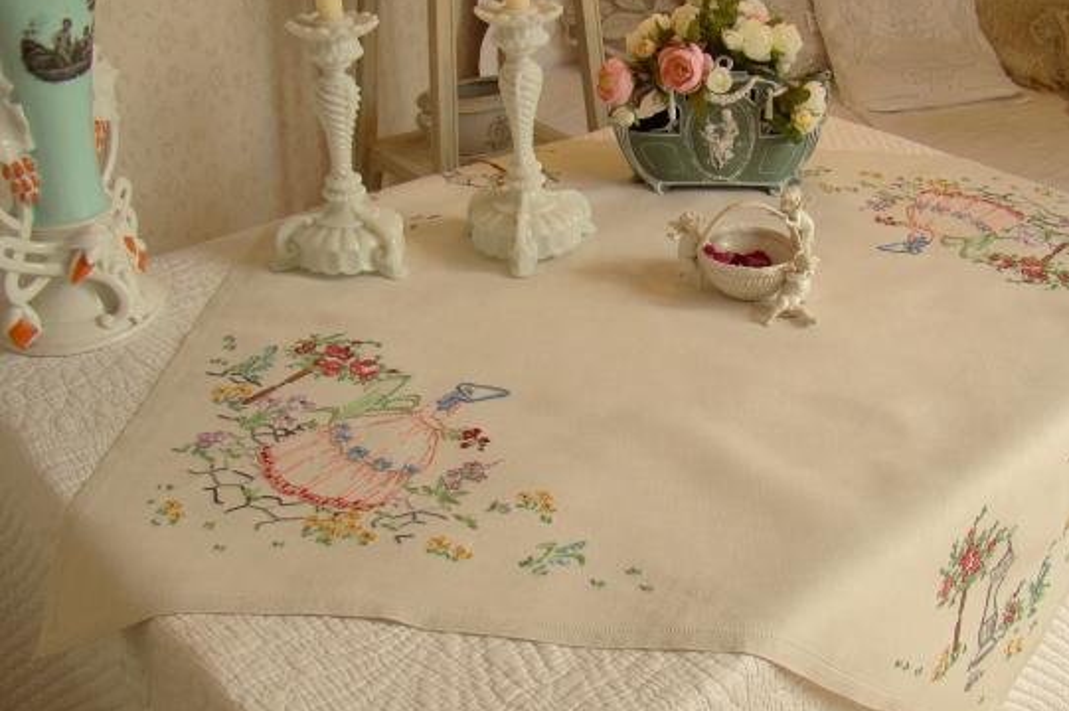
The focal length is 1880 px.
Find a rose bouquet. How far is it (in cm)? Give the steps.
Pixel: (710, 66)
Edge pixels: (603, 66), (822, 81)
Span in pixels = sqrt((822 - 603)**2 + (81 - 66)**2) = 220 px
True span ~ 20.4 cm
Depth = focal length * true span / span in pixels = 1880 * 20.4 / 220 = 174.3 cm
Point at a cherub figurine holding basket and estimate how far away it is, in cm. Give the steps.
Pixel: (755, 257)
Edge pixels: (670, 224), (813, 279)
Span in pixels = sqrt((813 - 670)**2 + (279 - 224)**2) = 153 px
True span ~ 13.1 cm
Depth = focal length * true span / span in pixels = 1880 * 13.1 / 153 = 161.0 cm
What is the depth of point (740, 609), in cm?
130.4
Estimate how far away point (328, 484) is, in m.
1.404
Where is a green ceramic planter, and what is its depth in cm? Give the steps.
Pixel: (718, 145)
Edge pixels: (621, 151), (819, 137)
Span in pixels = sqrt((819 - 621)**2 + (151 - 137)**2) = 198 px
True span ~ 18.7 cm
Depth = focal length * true span / span in pixels = 1880 * 18.7 / 198 = 177.6 cm
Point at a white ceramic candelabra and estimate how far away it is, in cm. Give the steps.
Pixel: (524, 192)
Edge pixels: (518, 10), (528, 275)
Span in pixels = sqrt((528 - 518)**2 + (275 - 10)**2) = 265 px
True span ~ 23.6 cm
Depth = focal length * true span / span in pixels = 1880 * 23.6 / 265 = 167.4 cm
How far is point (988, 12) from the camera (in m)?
2.946
